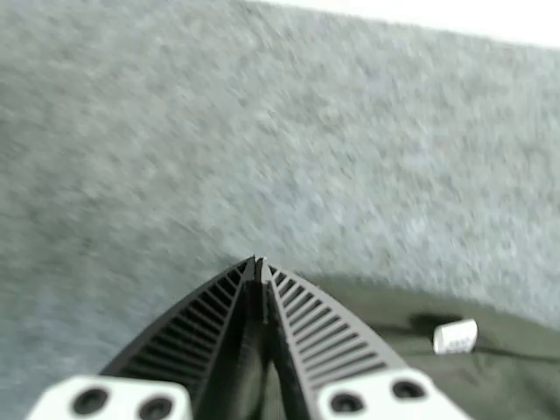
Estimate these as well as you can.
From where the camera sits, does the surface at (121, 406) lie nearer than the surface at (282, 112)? Yep.
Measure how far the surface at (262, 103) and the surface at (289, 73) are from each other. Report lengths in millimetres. 23mm.
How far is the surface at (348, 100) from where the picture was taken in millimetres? 210mm.
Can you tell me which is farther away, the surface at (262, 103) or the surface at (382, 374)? The surface at (262, 103).
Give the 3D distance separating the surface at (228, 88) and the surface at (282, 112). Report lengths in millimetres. 30mm.
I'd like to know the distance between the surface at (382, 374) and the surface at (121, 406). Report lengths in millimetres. 48mm.
